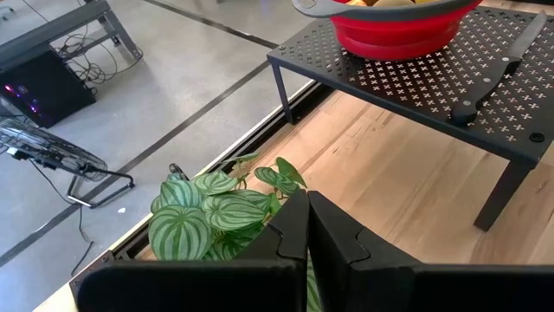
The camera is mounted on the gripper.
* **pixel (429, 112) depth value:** 10.4 inches
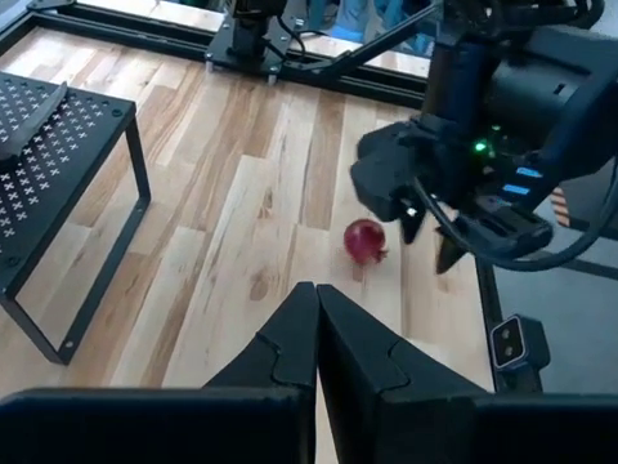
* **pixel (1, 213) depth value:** 11.1 inches
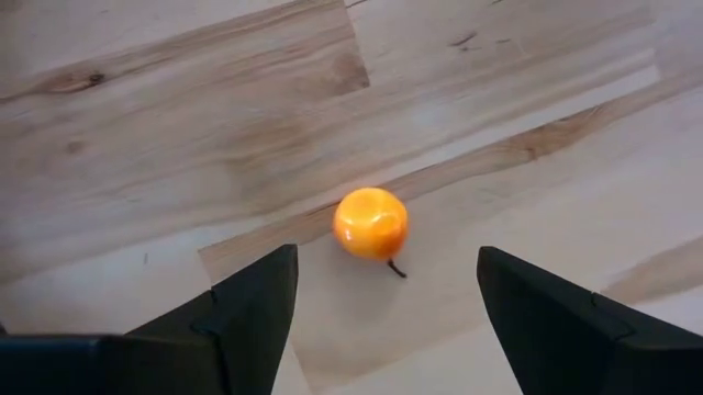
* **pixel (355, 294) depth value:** 6.9 inches
